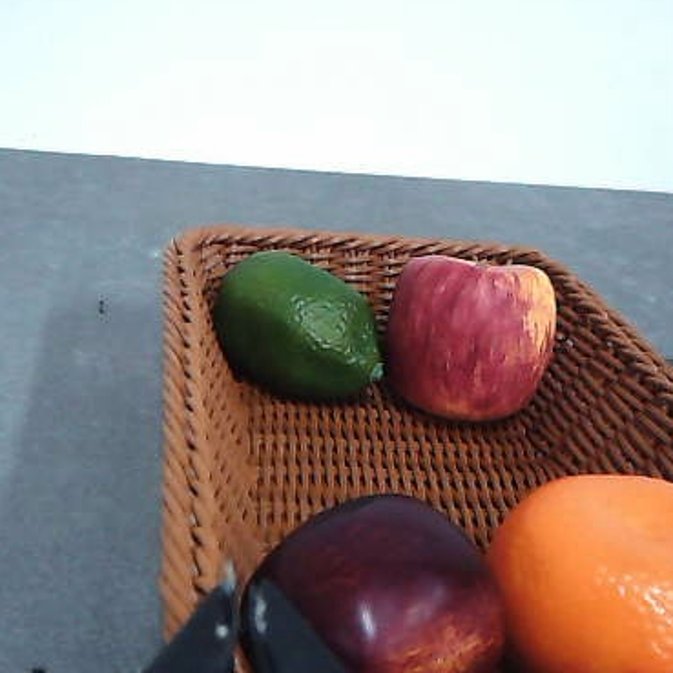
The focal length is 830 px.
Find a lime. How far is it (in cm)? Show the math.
Pixel: (298, 325)
Endpoints: (219, 289), (381, 376)
Size in the image = √((381 - 219)² + (376 - 289)²) = 184 px
True size ≈ 8.2 cm
Distance = focal length × true size / size in the image = 830 × 8.2 / 184 = 37.0 cm
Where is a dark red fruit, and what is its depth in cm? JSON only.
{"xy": [389, 600], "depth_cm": 20.0}
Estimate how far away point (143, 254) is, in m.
0.533
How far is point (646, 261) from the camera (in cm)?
60.9
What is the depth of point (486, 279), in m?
0.337
